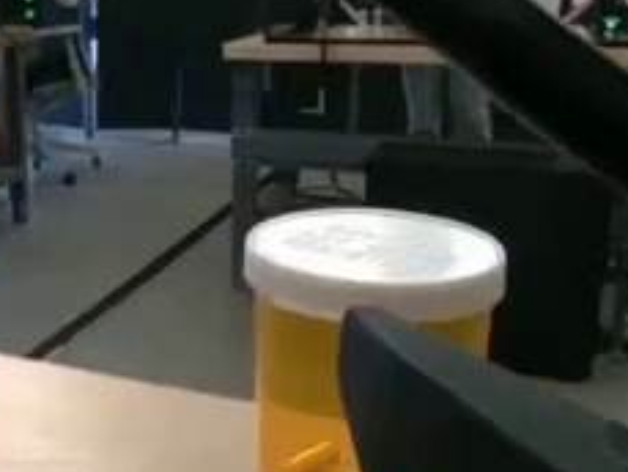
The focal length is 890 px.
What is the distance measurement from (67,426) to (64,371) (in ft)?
0.10

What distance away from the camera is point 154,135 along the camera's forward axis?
4.93 metres

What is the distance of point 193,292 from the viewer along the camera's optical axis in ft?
9.79

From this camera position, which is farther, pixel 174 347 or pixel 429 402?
pixel 174 347

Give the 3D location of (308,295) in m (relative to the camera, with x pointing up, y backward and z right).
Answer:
(-0.010, -0.156, -0.002)

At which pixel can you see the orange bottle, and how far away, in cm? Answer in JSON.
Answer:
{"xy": [303, 415], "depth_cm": 16.5}

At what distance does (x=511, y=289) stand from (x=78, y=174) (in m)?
2.53

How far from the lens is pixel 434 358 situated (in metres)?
0.10

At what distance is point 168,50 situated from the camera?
4606 millimetres

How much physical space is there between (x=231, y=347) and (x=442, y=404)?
2.55m

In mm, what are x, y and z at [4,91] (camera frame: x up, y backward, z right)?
(588, -3438, -1252)

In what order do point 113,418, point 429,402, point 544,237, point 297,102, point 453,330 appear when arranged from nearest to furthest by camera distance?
point 429,402, point 453,330, point 113,418, point 544,237, point 297,102

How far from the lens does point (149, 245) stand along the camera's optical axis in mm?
3384

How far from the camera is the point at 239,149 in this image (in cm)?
297.4

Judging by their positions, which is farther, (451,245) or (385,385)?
(451,245)

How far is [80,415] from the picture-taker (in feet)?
0.75

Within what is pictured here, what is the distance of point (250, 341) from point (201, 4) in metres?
2.41

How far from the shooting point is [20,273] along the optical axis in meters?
3.03
